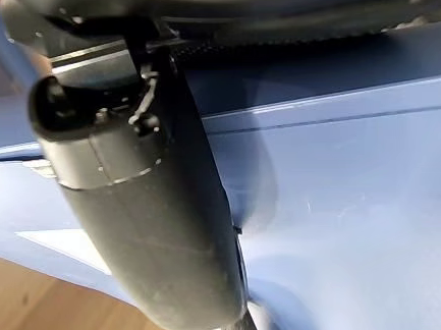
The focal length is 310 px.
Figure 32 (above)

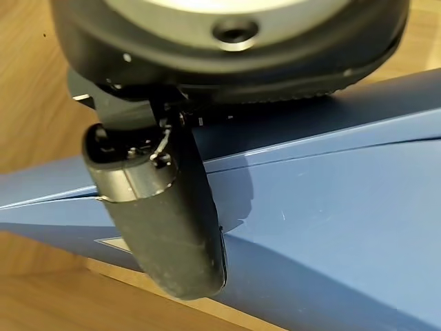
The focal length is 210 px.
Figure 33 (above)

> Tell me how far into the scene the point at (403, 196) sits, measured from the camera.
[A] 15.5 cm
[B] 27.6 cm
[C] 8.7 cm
[C] 8.7 cm
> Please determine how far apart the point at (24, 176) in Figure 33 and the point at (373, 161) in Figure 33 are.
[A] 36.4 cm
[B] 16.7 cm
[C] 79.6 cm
[B] 16.7 cm
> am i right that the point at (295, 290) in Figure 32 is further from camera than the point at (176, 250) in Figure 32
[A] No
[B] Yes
[B] Yes
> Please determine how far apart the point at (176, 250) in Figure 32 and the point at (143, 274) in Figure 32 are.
1.2 cm.
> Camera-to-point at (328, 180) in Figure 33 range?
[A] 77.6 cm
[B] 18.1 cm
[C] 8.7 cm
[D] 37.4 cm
[C] 8.7 cm
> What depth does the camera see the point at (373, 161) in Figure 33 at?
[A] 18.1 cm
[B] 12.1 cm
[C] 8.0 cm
[C] 8.0 cm
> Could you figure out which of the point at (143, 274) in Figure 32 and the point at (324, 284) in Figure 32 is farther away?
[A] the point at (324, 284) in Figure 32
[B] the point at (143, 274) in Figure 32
[A] the point at (324, 284) in Figure 32
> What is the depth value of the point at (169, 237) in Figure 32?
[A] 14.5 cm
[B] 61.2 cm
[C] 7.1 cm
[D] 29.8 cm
[C] 7.1 cm
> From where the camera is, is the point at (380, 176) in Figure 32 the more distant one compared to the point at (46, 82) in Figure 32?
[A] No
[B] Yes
[B] Yes
